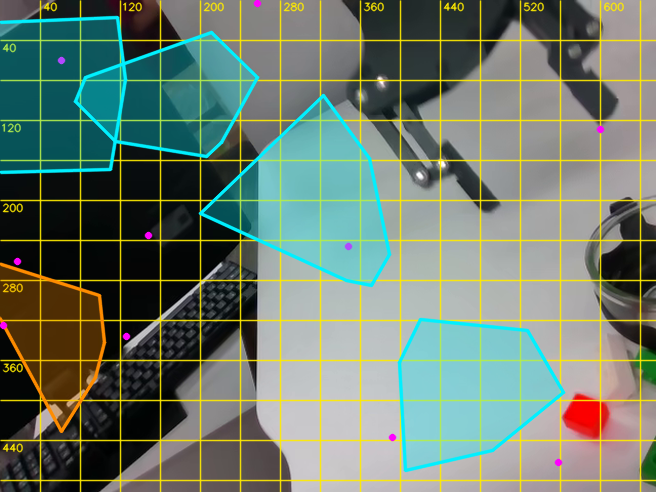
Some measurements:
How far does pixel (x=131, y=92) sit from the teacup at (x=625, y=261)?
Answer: roughly 512 mm
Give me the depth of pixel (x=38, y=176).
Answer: roughly 626 mm
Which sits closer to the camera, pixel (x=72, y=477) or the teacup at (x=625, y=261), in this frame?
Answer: the teacup at (x=625, y=261)
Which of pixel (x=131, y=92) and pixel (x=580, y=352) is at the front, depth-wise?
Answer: pixel (x=580, y=352)
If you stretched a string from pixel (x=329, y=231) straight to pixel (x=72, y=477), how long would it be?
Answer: roughly 481 mm
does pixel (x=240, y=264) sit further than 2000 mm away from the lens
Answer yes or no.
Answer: no
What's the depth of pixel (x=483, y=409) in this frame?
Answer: roughly 341 mm
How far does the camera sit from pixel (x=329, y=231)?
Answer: roughly 533 mm
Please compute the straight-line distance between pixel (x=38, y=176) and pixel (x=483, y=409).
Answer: roughly 498 mm
